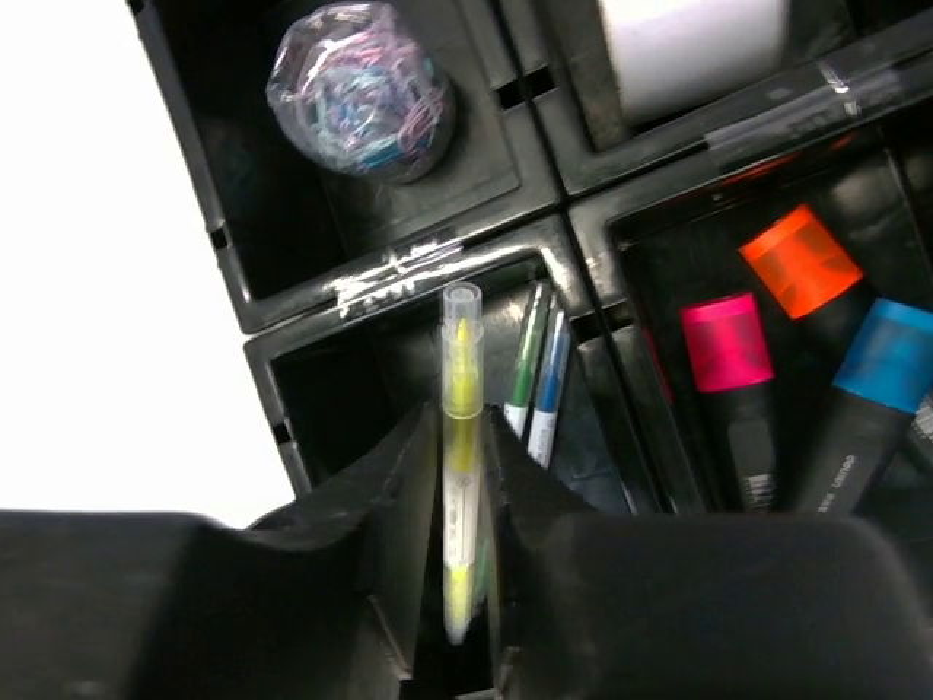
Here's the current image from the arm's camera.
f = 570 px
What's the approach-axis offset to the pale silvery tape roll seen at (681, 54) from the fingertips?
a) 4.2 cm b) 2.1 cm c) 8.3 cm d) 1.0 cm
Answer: c) 8.3 cm
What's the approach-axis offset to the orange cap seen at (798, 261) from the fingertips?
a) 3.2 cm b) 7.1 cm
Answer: b) 7.1 cm
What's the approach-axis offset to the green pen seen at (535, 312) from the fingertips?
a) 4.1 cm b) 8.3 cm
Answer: b) 8.3 cm
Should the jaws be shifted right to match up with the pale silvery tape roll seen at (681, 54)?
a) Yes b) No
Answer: a) Yes
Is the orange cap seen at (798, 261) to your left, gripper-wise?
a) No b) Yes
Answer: a) No
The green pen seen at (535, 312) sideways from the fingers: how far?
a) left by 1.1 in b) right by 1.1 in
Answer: b) right by 1.1 in
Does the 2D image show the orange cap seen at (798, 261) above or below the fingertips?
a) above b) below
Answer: a) above
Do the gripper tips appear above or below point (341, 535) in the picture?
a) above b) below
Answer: a) above
